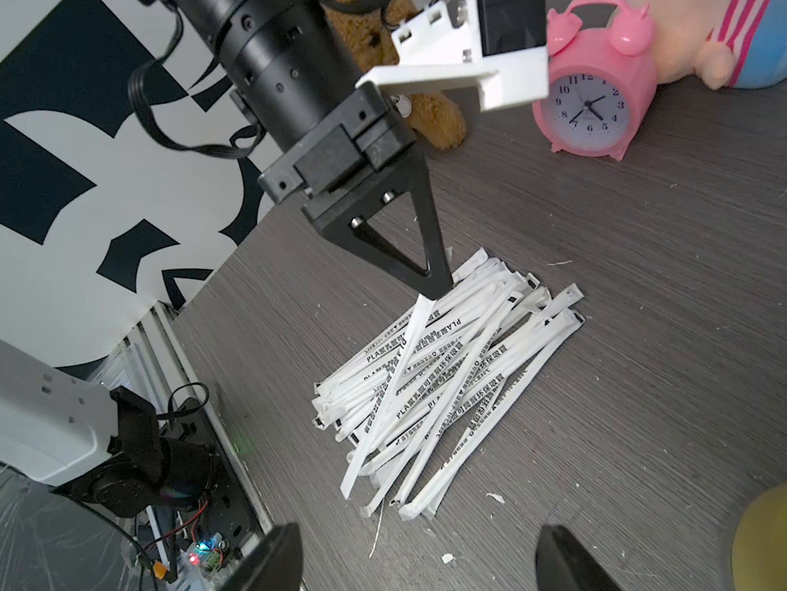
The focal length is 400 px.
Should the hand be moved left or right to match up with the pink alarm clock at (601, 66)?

right

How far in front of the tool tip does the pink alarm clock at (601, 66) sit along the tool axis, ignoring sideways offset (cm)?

32.6

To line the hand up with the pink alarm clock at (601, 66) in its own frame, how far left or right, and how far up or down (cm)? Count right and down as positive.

(14.6, -11.4)

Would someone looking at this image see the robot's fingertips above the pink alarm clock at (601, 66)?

no

